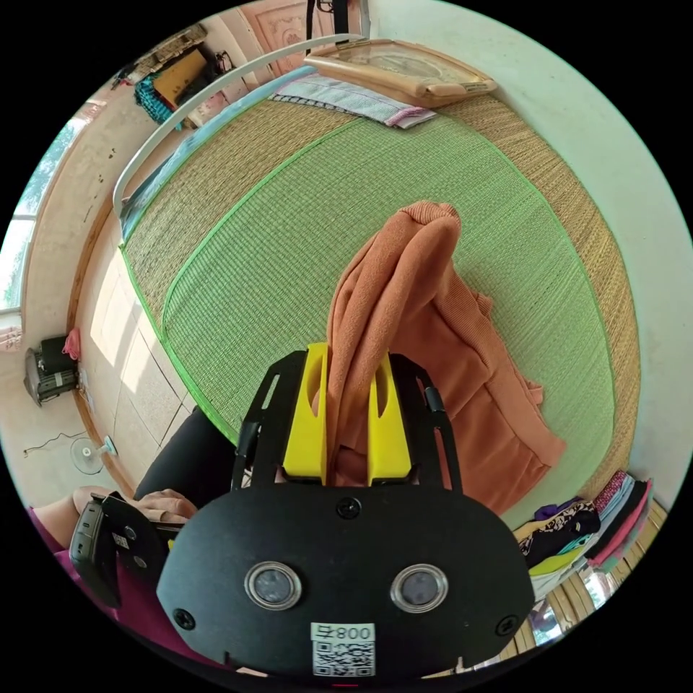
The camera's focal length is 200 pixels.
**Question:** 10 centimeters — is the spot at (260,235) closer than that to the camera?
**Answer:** no

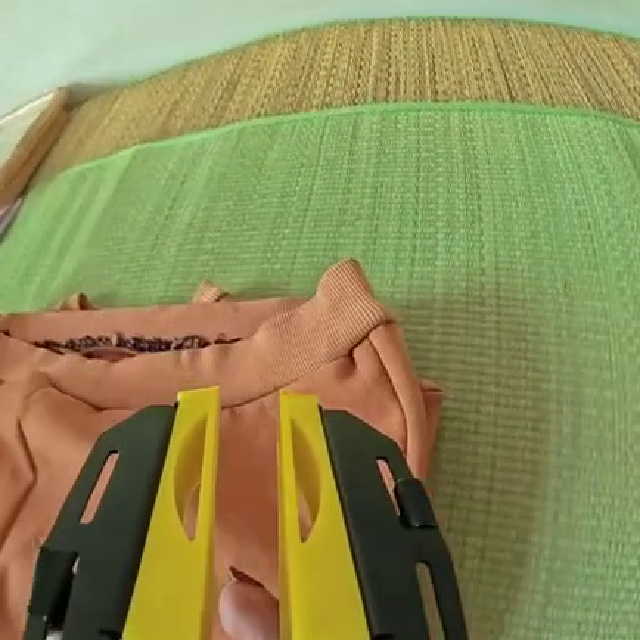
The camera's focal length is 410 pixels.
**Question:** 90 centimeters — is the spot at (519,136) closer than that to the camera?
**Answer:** yes

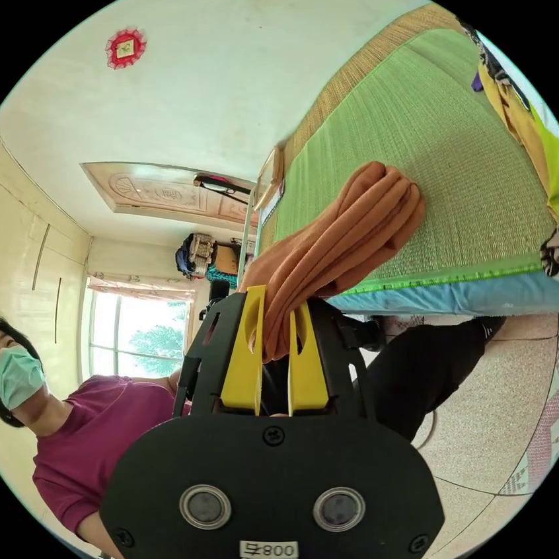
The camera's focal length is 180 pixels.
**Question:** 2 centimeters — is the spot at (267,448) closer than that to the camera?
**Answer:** no

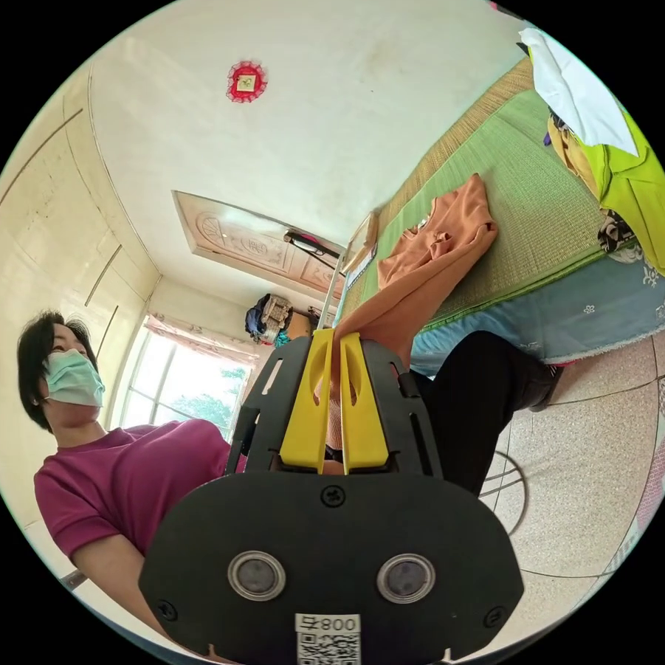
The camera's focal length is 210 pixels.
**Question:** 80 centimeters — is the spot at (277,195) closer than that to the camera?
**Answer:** no

